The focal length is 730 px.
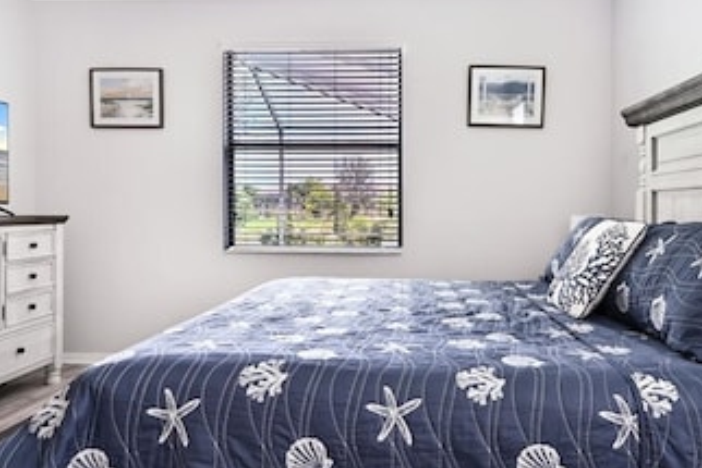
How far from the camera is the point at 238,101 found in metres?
4.81

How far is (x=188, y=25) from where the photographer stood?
477cm

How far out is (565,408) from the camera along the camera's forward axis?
145 centimetres

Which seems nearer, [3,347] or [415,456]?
[415,456]

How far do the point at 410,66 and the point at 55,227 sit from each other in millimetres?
2423

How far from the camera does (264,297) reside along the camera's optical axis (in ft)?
9.05

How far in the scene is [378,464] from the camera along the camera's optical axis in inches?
56.2

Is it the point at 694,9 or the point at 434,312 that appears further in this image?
the point at 694,9

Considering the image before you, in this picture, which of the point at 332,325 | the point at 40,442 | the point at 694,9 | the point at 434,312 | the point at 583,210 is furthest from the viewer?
the point at 583,210

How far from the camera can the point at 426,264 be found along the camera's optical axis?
4.72 m

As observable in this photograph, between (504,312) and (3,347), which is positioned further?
(3,347)

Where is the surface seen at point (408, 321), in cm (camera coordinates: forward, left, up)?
(223, -17, -27)

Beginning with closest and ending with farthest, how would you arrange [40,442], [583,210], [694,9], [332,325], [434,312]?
[40,442]
[332,325]
[434,312]
[694,9]
[583,210]

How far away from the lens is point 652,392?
1482mm

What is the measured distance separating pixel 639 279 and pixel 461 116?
2.72 metres

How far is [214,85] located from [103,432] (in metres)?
3.63

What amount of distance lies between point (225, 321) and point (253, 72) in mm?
3023

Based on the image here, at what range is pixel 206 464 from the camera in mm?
1413

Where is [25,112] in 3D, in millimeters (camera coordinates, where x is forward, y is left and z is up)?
(4684, 2146, 800)

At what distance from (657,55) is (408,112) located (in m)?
1.45

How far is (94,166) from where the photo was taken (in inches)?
189

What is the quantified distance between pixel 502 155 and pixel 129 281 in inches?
101

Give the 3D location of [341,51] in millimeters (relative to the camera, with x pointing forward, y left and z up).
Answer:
(4757, 74, 1170)
